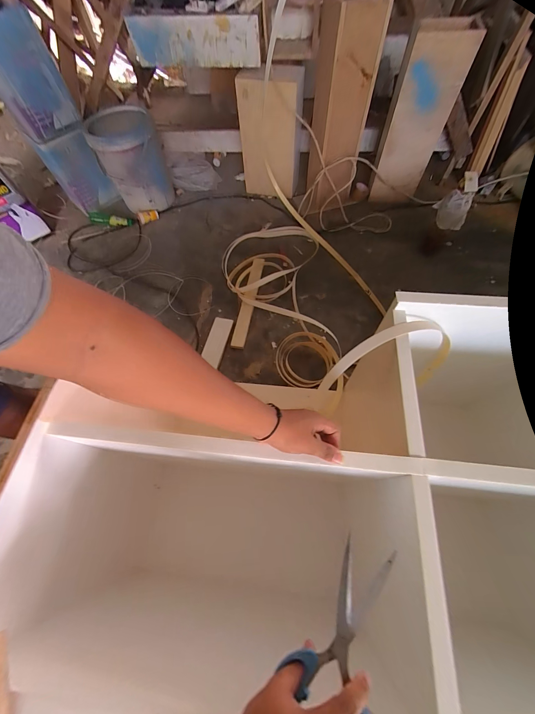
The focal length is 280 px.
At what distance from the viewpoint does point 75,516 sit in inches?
30.02

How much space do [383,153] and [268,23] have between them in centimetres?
69.8

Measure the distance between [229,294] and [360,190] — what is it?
0.972 metres

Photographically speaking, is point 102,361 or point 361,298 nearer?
point 102,361

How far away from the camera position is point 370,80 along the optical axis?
1.063m

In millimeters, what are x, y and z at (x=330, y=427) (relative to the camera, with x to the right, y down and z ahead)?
(91, 102, 406)

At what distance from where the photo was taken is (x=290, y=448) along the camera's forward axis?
1.207ft

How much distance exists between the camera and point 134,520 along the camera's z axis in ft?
2.623

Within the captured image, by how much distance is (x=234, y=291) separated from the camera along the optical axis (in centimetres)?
118.4

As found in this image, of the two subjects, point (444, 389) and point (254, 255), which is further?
point (254, 255)

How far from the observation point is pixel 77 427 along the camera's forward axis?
1.424ft

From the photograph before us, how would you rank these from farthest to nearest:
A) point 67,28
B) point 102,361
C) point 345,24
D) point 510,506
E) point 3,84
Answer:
point 67,28, point 3,84, point 345,24, point 510,506, point 102,361

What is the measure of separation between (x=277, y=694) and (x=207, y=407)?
300mm

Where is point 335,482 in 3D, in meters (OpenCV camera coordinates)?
(0.196, 0.363, 0.813)

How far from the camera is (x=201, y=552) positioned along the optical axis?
789 mm

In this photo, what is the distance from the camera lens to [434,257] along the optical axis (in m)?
1.348

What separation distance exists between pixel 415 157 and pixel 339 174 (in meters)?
0.347

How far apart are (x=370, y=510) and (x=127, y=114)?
203.5cm

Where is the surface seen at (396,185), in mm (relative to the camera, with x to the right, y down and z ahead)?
(661, -879, 1421)

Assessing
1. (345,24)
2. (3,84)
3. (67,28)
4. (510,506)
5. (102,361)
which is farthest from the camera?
(67,28)

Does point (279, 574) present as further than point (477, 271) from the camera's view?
No

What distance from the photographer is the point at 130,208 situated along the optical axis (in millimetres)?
1531

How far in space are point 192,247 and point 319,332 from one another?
802 mm
